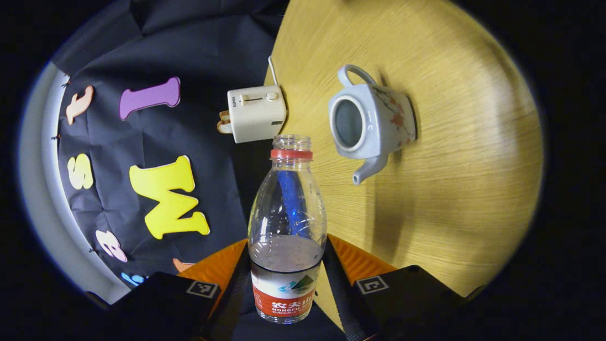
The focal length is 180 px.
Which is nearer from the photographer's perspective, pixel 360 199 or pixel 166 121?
pixel 360 199

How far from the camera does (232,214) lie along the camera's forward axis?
529mm

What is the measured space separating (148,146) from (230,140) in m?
0.319

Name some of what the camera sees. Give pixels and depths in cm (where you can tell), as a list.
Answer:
- bottle (287, 229): 9.9 cm
- teapot (372, 121)

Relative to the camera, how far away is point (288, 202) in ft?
0.333

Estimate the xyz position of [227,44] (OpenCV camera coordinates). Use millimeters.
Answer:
(-275, -545, 451)

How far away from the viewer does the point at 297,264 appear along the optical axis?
3.81 inches

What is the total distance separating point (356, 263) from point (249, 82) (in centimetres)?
67.3

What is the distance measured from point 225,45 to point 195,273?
75.5 cm

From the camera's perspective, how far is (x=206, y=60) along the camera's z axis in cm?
45.9

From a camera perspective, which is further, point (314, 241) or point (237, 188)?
point (237, 188)

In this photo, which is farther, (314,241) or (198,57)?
(198,57)

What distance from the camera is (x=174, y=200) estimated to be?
470 millimetres

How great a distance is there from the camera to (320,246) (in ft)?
0.353

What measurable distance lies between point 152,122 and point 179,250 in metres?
0.555

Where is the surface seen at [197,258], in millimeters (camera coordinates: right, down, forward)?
(-394, 392, 502)

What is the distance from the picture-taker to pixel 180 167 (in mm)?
475

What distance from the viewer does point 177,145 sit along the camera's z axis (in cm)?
46.7
